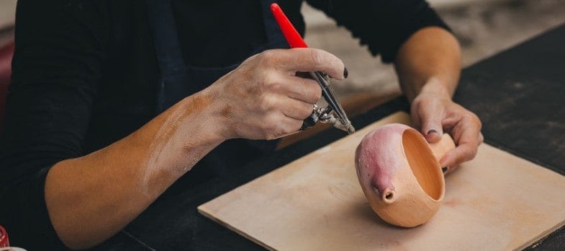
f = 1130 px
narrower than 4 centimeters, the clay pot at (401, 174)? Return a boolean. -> false
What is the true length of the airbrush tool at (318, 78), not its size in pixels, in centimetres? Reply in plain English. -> The longest side of the airbrush tool at (318, 78) is approximately 14.3 centimeters.
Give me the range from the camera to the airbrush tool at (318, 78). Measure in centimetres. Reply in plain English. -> The airbrush tool at (318, 78) appears at a camera distance of 107.1 centimeters.
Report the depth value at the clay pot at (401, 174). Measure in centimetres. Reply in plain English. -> Measured from the camera, the clay pot at (401, 174) is 104.2 centimeters away.
